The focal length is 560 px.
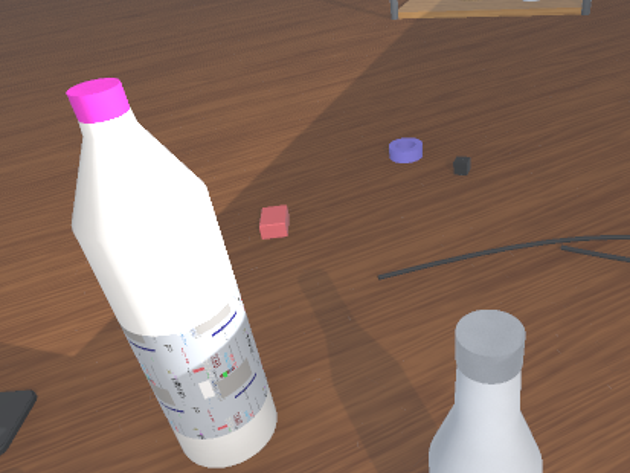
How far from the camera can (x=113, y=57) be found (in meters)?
1.730

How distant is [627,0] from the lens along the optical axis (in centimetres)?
151.4

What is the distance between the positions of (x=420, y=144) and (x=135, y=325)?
24.62 inches

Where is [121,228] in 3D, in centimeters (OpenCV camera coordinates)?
(-11.5, -0.4, 34.6)

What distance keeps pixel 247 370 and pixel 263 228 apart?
0.336 meters

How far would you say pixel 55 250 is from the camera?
2.711ft

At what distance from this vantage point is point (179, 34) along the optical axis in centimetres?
187.0

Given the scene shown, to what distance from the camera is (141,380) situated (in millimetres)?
577

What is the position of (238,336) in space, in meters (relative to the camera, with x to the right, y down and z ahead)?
(-0.057, 0.076, 0.425)

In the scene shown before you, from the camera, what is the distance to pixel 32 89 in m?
1.555

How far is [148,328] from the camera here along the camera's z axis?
15.20 inches

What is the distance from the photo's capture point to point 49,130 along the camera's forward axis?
126.4cm

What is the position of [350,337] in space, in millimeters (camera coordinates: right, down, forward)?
(37, 107, 578)

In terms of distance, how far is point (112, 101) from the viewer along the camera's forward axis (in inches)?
13.24
